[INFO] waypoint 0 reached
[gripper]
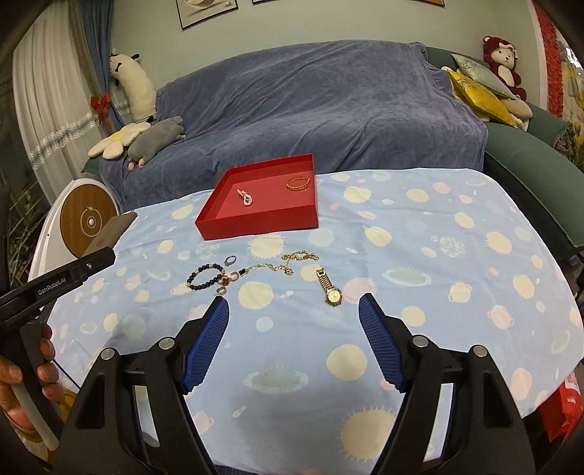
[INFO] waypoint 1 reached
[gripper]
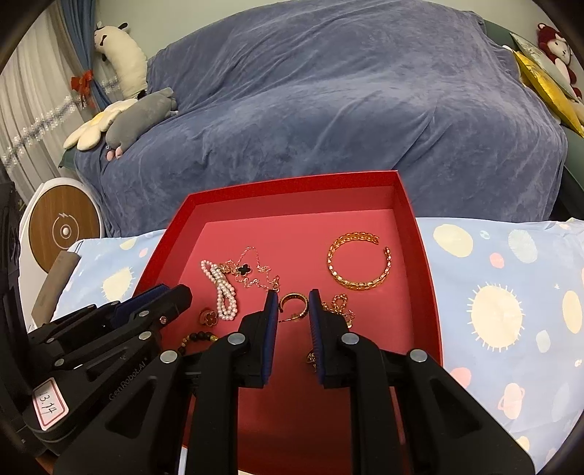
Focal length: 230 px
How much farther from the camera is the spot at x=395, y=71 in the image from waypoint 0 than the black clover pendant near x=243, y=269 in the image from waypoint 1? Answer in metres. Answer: 0.807 metres
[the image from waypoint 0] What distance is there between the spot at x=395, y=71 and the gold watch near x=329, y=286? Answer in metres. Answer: ~1.460 metres
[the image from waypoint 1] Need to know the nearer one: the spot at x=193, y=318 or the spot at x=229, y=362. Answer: the spot at x=229, y=362
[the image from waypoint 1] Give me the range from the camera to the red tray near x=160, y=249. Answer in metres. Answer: ~0.207 metres
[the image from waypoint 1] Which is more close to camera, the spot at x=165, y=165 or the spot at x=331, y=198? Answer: the spot at x=331, y=198
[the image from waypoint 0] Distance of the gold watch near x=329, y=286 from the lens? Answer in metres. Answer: ~0.311 metres
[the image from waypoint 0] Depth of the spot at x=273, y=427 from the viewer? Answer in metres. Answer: ~0.177 metres
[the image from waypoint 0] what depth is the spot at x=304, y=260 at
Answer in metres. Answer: ~0.361 metres
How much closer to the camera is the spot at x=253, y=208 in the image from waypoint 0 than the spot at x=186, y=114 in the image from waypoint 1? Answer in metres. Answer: 0.333 metres
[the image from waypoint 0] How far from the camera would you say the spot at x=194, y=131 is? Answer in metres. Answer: ~1.307 metres
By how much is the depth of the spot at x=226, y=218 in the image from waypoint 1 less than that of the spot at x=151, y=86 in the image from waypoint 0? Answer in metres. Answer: 1.061 metres
